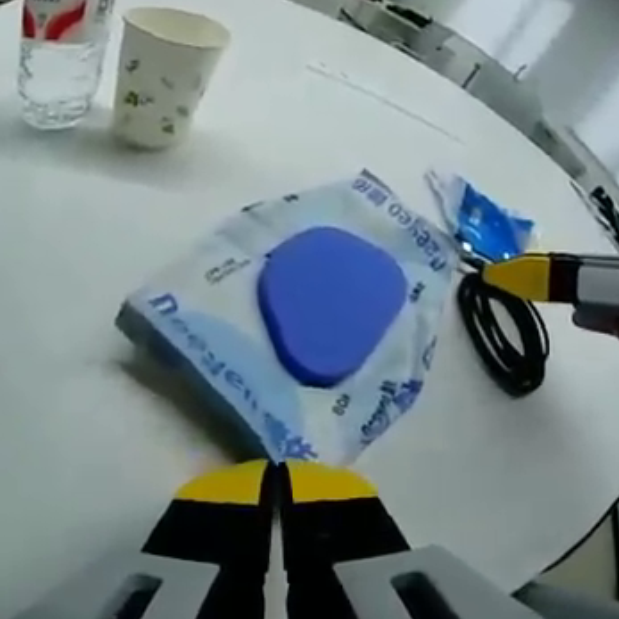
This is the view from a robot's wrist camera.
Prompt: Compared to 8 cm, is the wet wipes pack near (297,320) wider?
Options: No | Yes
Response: Yes

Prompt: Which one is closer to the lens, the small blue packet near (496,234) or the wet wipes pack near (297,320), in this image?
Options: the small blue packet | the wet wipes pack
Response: the wet wipes pack

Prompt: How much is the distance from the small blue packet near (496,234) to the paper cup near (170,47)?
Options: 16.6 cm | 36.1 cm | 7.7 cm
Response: 36.1 cm

